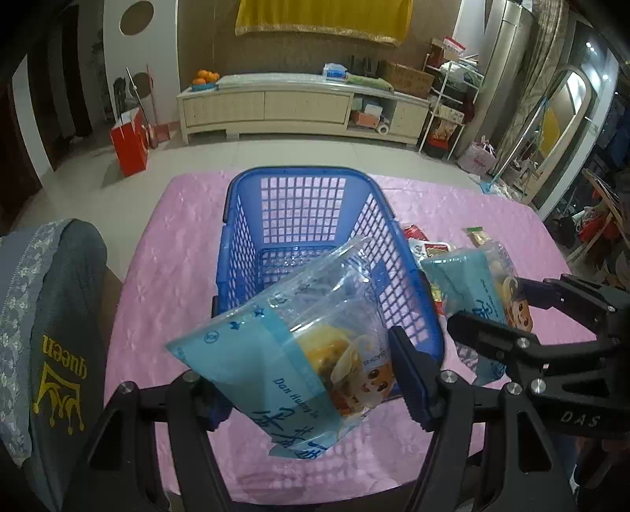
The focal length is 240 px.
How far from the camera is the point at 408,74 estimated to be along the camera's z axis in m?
1.187

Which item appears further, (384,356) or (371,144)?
(371,144)

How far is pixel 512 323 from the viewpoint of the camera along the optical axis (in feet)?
0.369

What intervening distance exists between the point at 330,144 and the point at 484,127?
4.278 ft

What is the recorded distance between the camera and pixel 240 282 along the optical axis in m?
0.244

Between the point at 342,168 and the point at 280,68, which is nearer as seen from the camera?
the point at 342,168

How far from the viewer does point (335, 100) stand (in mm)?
1297

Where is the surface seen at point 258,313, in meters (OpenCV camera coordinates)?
(-0.020, 0.016, 0.077)

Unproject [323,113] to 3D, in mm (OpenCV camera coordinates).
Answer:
(29, -990, 1371)

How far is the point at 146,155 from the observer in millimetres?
1194

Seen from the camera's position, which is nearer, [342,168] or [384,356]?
[384,356]

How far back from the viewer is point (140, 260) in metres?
0.320

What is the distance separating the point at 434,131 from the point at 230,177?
1670 millimetres

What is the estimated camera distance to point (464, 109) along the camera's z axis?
1.275 meters

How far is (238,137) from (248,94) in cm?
33.3

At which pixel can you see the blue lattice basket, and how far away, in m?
[303, 208], 0.329 m

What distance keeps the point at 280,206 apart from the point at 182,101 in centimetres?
148.2

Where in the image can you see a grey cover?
[59, 315]

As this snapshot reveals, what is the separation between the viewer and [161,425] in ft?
0.624
